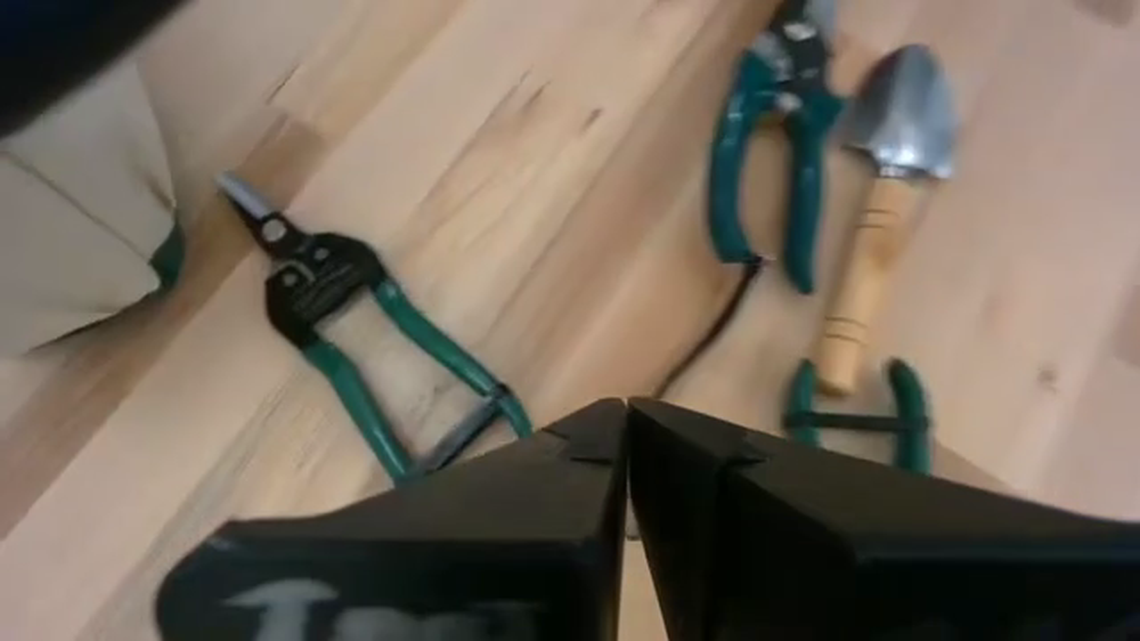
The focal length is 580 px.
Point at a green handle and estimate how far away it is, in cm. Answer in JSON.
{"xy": [754, 86], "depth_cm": 23.9}
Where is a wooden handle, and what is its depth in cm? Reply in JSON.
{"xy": [880, 232], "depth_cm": 23.9}
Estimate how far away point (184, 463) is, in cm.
21.3
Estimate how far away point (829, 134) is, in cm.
25.3
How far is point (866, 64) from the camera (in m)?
0.263
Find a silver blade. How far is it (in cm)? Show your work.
Pixel: (900, 121)
Endpoints: (848, 104), (953, 114)
Size in pixels = √((953 - 848)² + (114 - 104)²) = 105 px
Actual size ≈ 4.7 cm
Depth = focal length × actual size / size in pixels = 580 × 4.7 / 105 = 26.0 cm
